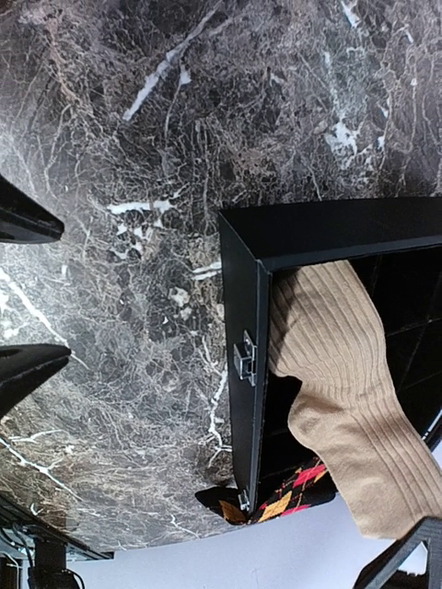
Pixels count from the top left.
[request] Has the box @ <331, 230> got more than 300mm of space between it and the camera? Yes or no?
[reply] No.
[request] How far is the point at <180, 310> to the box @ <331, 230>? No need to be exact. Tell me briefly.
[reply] Just about 120mm.
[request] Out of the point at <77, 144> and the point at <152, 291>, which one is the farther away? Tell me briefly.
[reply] Looks like the point at <152, 291>.
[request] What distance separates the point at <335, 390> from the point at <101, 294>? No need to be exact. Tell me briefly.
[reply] Approximately 171mm.
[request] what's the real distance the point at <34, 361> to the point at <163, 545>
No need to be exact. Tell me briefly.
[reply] Roughly 701mm.
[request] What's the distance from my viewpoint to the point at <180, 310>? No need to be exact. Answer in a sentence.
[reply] The camera is 227mm from the point at <180, 310>.
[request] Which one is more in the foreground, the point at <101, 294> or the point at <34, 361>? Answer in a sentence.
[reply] Pretty sure it's the point at <34, 361>.
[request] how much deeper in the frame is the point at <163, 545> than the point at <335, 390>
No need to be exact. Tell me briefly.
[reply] Roughly 318mm.
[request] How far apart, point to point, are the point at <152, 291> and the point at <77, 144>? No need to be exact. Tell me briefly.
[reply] 108mm or so.
